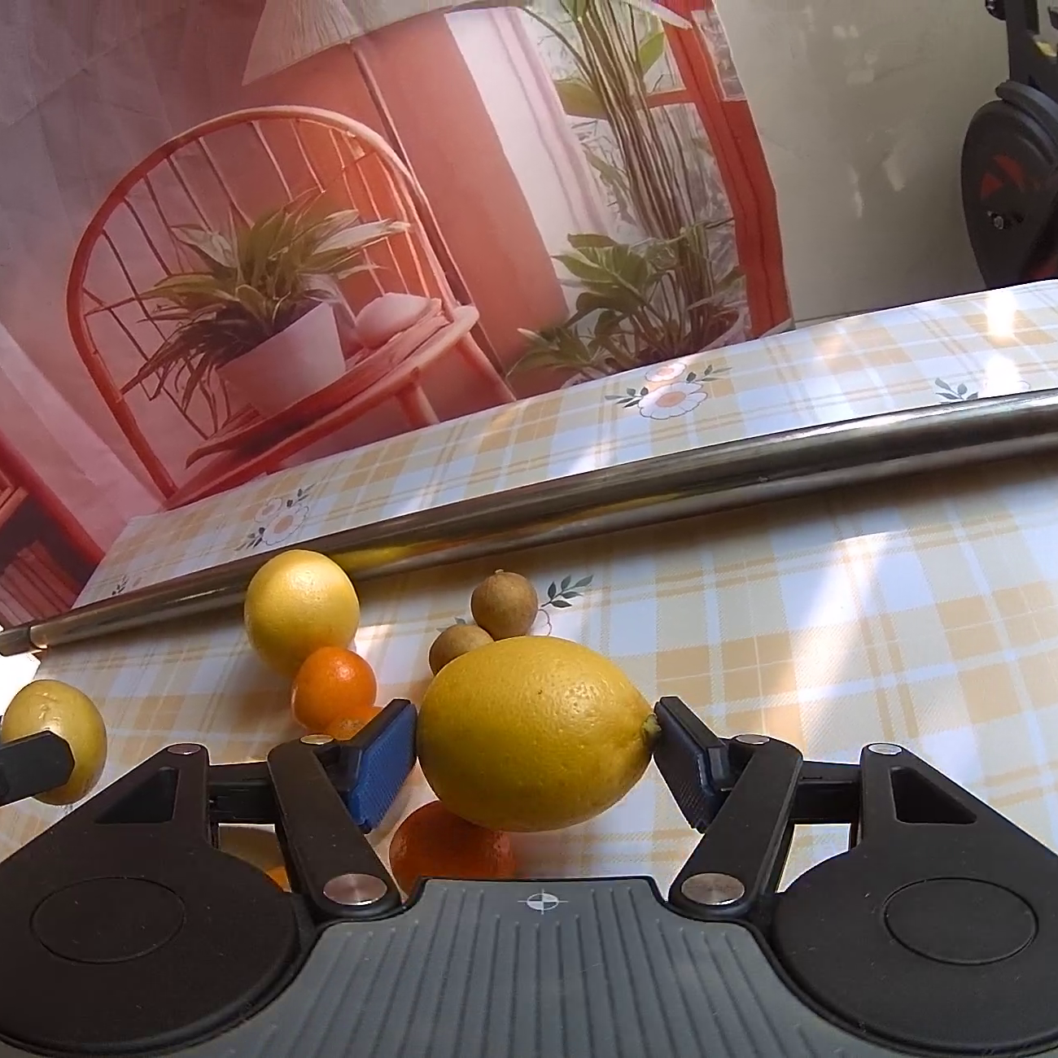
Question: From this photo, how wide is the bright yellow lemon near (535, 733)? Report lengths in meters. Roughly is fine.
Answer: Best guess: 0.05 meters.

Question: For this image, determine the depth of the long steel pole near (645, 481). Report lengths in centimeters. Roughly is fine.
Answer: 24 centimeters, roughly.

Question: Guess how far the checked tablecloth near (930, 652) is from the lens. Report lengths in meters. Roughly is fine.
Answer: 0.17 meters.

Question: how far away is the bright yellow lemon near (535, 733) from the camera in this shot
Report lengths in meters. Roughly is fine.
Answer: That's 0.12 meters.

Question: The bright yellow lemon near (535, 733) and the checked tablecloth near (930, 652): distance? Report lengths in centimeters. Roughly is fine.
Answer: I'd say 14 centimeters.

